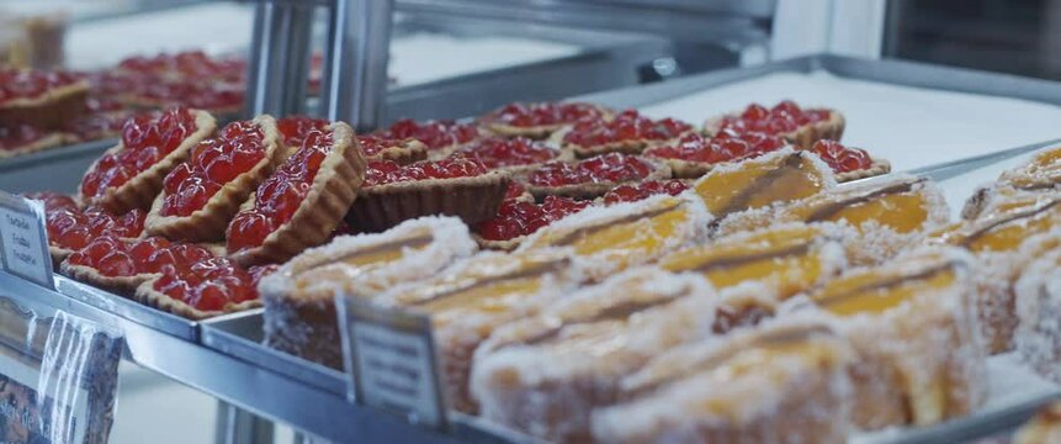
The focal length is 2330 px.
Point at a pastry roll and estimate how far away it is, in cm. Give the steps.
Position in the image: (353, 276)
Edges: (264, 328), (461, 222)
Size in the image = √((461 − 264)² + (328 − 222)²) = 224 px
Actual size ≈ 10.1 cm
Distance from the camera = focal length × actual size / size in the image = 2330 × 10.1 / 224 = 105.1 cm
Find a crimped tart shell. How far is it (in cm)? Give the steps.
Position in the image: (429, 200)
Edges: (346, 215), (507, 189)
Size in the image = √((507 − 346)² + (215 − 189)²) = 163 px
Actual size ≈ 8.6 cm
Distance from the camera = focal length × actual size / size in the image = 2330 × 8.6 / 163 = 122.9 cm
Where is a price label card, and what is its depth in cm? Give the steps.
Position in the image: (392, 361)
Edges: (341, 295), (440, 428)
Size in the image = √((440 − 341)² + (428 − 295)²) = 166 px
Actual size ≈ 6.7 cm
Distance from the camera = focal length × actual size / size in the image = 2330 × 6.7 / 166 = 94.0 cm
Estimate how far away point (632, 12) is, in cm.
182.0
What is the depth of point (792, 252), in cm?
101.1
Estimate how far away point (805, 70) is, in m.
1.759
